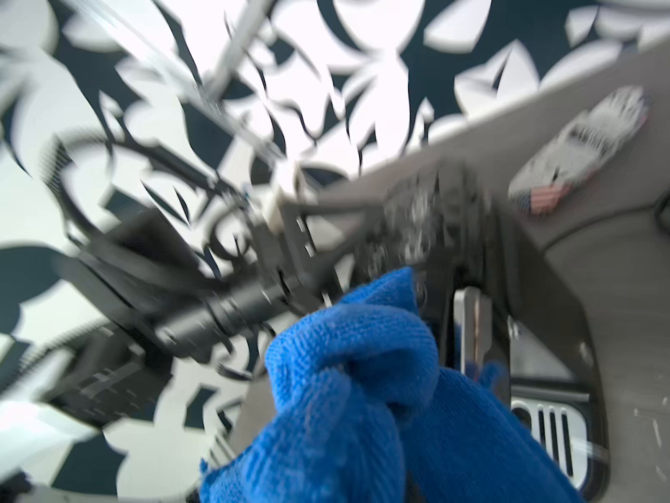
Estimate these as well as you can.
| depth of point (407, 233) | 177 millimetres |
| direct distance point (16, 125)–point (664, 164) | 1032 millimetres |
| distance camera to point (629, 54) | 359 millimetres |
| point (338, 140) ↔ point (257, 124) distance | 252 millimetres |
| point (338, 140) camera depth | 760 millimetres |
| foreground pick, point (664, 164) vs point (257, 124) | point (664, 164) |
